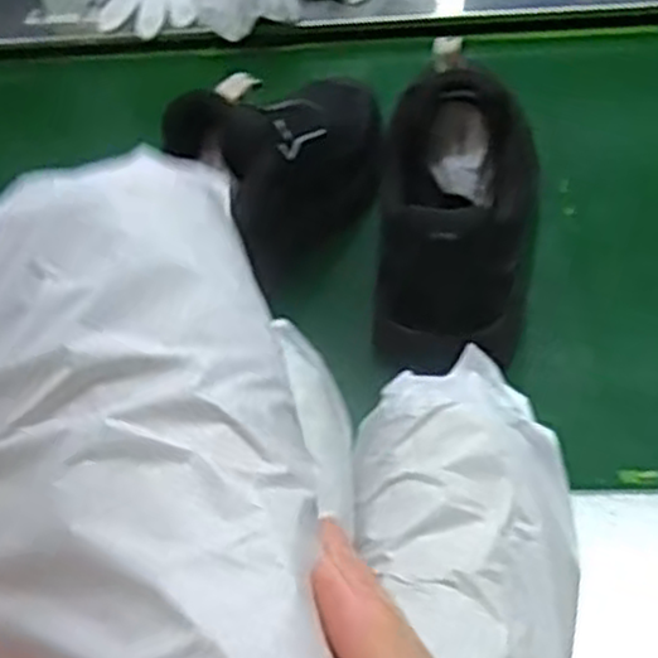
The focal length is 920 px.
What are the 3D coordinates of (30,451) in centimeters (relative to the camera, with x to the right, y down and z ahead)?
(-7.0, 2.9, 21.4)

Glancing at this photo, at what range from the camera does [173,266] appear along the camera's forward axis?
0.242 metres

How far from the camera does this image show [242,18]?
892 mm

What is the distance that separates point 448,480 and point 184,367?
7.63 inches

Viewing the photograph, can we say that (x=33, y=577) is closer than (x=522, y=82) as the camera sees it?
Yes

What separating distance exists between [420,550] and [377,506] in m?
0.028

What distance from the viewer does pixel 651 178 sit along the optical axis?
0.765m

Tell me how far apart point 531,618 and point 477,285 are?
24.5 centimetres

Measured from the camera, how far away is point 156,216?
0.251 m

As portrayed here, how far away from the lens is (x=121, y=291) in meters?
0.233

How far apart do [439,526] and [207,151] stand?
1.112 ft

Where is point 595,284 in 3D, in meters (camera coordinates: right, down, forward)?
(0.197, -0.033, 0.683)

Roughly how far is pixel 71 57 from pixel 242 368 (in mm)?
771

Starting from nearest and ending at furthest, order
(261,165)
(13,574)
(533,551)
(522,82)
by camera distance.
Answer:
(13,574) < (533,551) < (261,165) < (522,82)

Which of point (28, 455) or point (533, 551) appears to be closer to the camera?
point (28, 455)

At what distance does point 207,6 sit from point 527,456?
2.235ft

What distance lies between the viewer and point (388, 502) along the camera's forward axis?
386 mm

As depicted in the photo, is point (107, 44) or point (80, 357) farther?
point (107, 44)

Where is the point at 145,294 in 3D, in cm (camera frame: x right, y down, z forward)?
(-4.7, -0.9, 23.4)

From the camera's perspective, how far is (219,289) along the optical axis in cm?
24.3

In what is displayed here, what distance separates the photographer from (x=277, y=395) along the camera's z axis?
228mm

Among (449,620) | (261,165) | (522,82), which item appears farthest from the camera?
(522,82)

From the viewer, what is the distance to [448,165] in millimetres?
631
